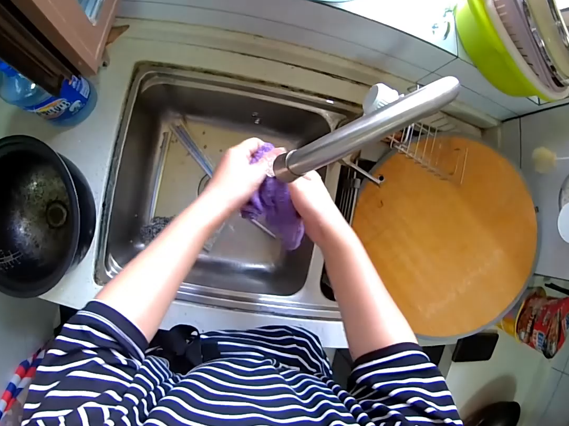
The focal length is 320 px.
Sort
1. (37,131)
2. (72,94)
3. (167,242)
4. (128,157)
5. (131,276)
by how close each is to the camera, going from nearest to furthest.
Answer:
(131,276) → (167,242) → (72,94) → (37,131) → (128,157)

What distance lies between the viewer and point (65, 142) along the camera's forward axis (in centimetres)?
47.3

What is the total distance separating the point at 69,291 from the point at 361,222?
1.902 ft

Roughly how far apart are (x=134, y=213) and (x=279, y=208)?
404 millimetres

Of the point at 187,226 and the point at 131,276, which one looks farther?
the point at 187,226

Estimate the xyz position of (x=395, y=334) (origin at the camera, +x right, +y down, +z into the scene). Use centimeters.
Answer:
(12.9, 14.0, 33.7)

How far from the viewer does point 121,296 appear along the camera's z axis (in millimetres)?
283

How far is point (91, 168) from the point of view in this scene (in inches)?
19.24

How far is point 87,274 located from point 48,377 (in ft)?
1.092

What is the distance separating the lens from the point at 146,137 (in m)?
0.652

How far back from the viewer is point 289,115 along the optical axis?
2.532ft

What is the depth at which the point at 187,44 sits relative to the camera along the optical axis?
510 mm

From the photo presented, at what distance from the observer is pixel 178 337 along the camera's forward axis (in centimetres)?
46.0

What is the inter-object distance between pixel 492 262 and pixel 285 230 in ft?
1.325

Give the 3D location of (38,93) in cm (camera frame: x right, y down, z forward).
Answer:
(-35.0, -17.0, 34.0)

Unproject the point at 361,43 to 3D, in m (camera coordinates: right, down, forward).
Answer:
(0.134, -0.278, 0.471)

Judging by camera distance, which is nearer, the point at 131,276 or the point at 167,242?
the point at 131,276

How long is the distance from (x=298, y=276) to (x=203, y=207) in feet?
1.052

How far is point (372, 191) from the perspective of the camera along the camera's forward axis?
62.5 centimetres

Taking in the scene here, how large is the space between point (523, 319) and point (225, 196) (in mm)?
701

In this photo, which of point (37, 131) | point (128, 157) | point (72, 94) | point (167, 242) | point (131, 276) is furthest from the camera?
point (128, 157)

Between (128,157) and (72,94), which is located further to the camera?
(128,157)

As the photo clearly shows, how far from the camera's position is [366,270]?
0.368 meters
